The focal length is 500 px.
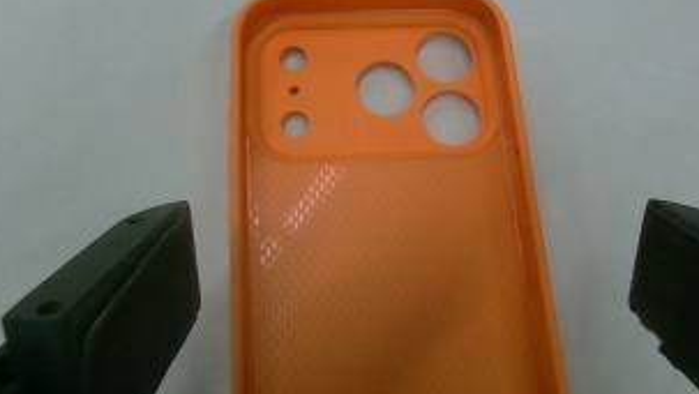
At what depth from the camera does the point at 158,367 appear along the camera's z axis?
78 millimetres

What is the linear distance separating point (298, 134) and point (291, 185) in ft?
0.051

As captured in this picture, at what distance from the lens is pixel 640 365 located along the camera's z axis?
0.413ft

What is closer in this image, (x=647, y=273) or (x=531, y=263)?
(x=647, y=273)

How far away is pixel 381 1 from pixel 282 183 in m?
0.060

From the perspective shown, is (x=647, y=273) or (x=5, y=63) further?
(x=5, y=63)

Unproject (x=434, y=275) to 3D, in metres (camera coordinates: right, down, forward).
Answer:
(0.022, 0.020, 0.127)

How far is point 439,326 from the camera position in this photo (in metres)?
0.124

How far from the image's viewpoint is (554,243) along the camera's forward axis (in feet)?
0.438

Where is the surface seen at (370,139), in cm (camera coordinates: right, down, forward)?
(0.6, -1.6, 13.7)

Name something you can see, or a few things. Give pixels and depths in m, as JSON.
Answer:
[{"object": "orange phone case", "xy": [397, 261], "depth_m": 0.128}]

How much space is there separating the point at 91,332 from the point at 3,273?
0.264 ft

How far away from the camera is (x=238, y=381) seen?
0.381 ft

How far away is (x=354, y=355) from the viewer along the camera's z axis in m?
0.121

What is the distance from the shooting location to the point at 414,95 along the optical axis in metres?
0.142

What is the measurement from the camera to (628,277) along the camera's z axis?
0.132 m

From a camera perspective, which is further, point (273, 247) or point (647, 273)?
point (273, 247)

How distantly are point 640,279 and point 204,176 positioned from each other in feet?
0.339
